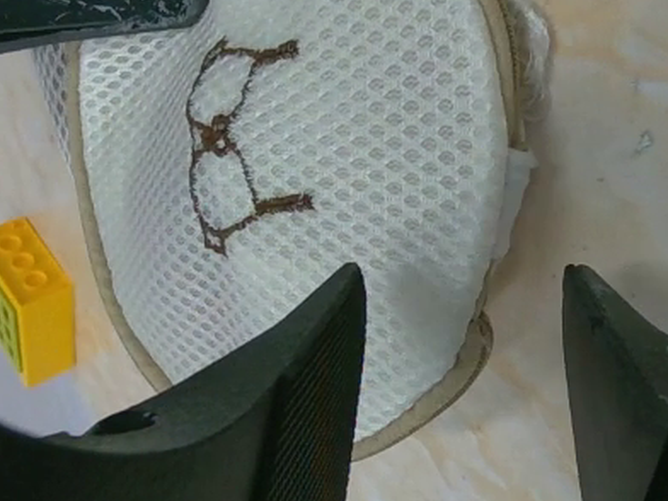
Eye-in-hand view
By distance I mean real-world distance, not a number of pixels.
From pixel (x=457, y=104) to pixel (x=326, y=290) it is 4.9cm.
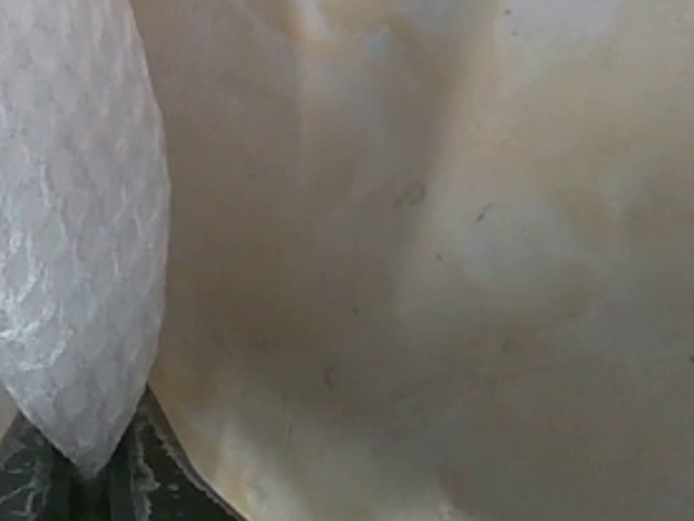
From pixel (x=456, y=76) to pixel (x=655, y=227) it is 2.2cm.
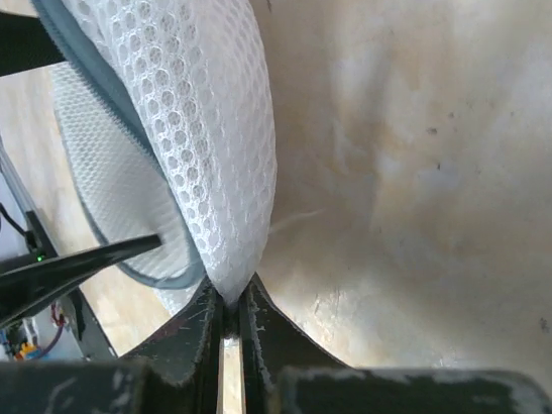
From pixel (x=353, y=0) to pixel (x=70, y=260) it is 12.8cm.
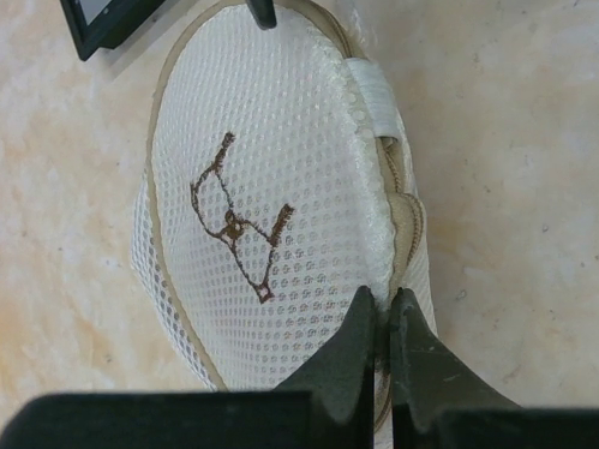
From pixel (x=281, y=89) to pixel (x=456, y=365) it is 10.1cm.
